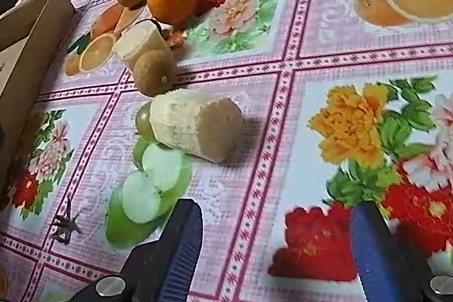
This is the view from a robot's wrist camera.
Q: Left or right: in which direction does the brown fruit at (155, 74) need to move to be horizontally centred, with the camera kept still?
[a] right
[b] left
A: [a] right
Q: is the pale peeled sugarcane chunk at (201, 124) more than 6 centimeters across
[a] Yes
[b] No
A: [b] No
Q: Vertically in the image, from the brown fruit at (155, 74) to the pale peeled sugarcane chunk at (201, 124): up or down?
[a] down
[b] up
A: [a] down
